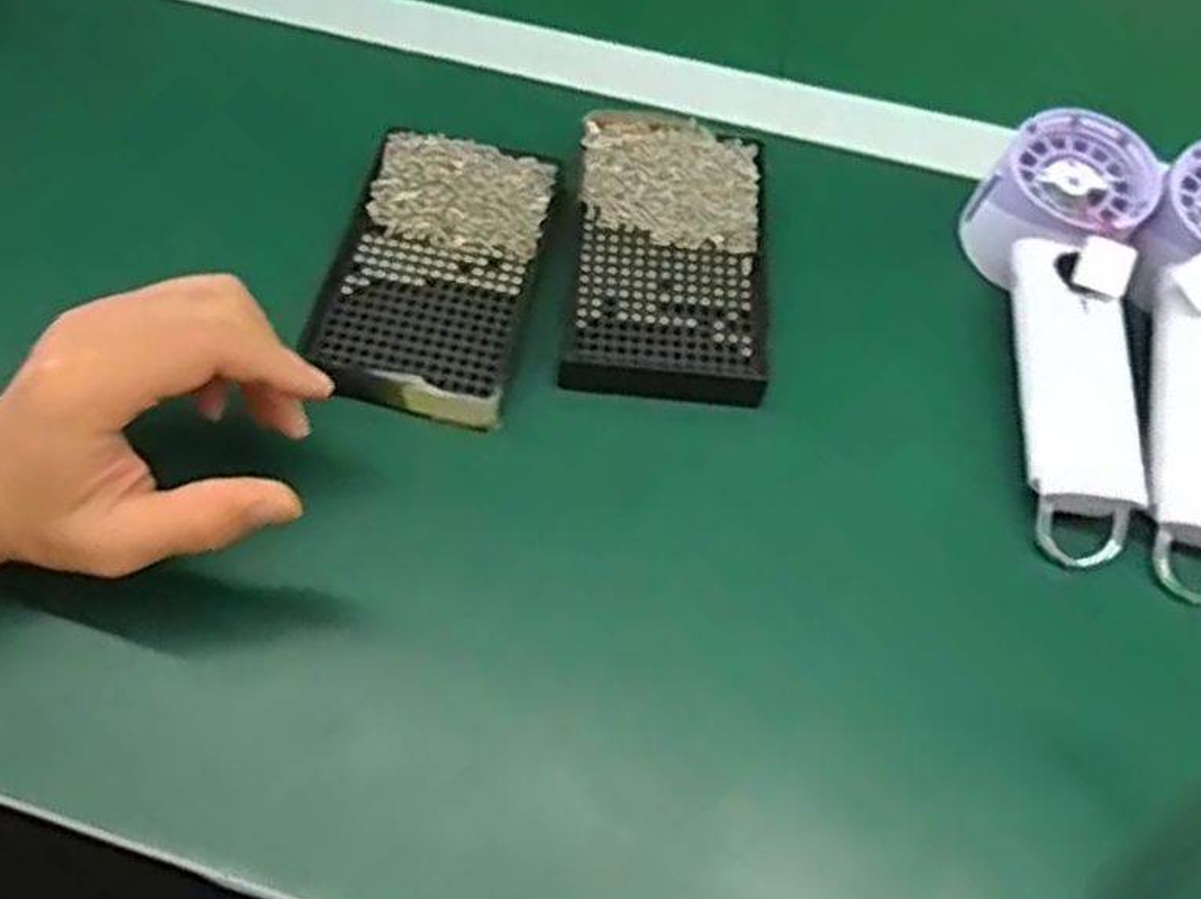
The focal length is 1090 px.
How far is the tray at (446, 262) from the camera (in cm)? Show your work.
Edge pixels: (465, 138), (393, 409)
Real span ≈ 12.4 cm
Apparent span = √((465 - 393)² + (409 - 138)²) = 280 px
Distance = focal length × real span / apparent span = 1090 × 12.4 / 280 = 48.3 cm
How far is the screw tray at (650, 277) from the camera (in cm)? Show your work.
Edge pixels: (661, 112), (661, 398)
Real span ≈ 13.0 cm
Apparent span = 398 - 112 = 286 px
Distance = focal length × real span / apparent span = 1090 × 13.0 / 286 = 49.5 cm
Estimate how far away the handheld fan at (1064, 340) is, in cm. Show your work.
Edge pixels: (1067, 109), (1047, 559)
Real span ≈ 18.9 cm
Apparent span = √((1067 - 1047)² + (559 - 109)²) = 450 px
Distance = focal length × real span / apparent span = 1090 × 18.9 / 450 = 45.8 cm
